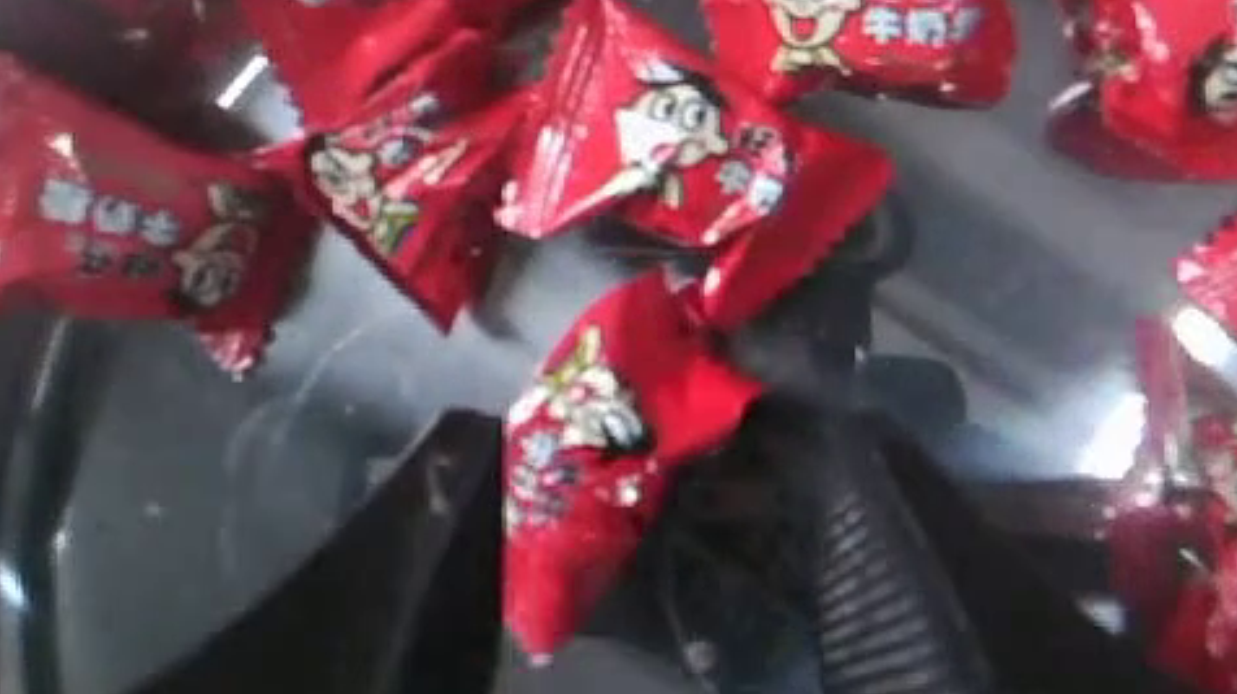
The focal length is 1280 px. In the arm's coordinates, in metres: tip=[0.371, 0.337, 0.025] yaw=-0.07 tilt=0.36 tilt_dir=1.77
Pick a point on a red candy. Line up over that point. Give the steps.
Red candy: pixel (50, 201)
Going straight down, the gripper lands at: (683, 457)
Offset right in the picture ≈ -0.068 m
Offset up in the picture ≈ 0.026 m
Picture right, in the arm's axes = (cos(yaw), sin(yaw)) = (cos(-0.07), sin(-0.07)) = (0.998, -0.070)
Picture up, in the arm's axes = (-sin(yaw), cos(yaw)) = (0.070, 0.998)
Move = offset right × picture right + offset up × picture up = -0.068 × (0.998, -0.070) + 0.026 × (0.070, 0.998) = (-0.066, 0.031) m
Target = tip + move = (0.371, 0.337) + (-0.066, 0.031) = (0.305, 0.368) m
Length of the move = √((-0.066)² + 0.031²) = 0.073 m
Lined up already (within 0.02 m)? 0.073 ≥ 0.02, so no
